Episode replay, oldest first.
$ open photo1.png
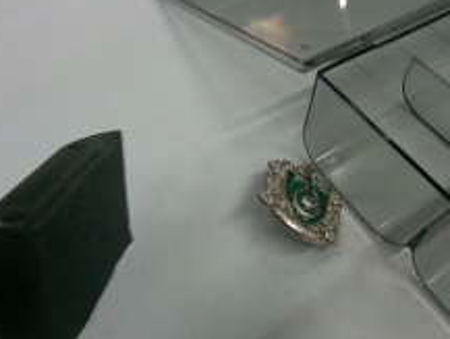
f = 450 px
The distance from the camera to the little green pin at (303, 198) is sixteen centimetres.
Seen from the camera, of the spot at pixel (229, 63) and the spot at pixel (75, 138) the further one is the spot at pixel (229, 63).
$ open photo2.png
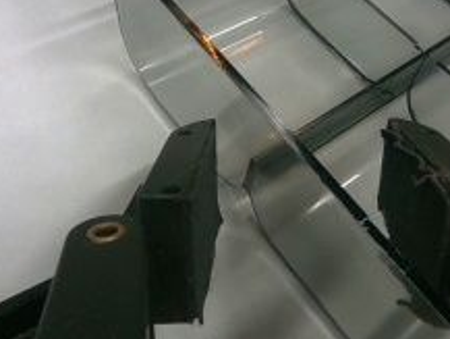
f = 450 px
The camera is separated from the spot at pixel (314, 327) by eleven centimetres.
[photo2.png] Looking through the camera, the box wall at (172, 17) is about nine centimetres away.
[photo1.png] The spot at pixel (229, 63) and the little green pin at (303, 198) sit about eight centimetres from each other.
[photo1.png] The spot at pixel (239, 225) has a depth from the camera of seventeen centimetres.
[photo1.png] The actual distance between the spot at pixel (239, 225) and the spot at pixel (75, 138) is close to eight centimetres.
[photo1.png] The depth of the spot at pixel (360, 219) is seventeen centimetres.
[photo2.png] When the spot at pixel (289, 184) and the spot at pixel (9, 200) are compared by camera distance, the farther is the spot at pixel (9, 200).
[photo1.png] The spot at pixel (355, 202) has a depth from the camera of seventeen centimetres.
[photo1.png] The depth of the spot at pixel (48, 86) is twenty centimetres.
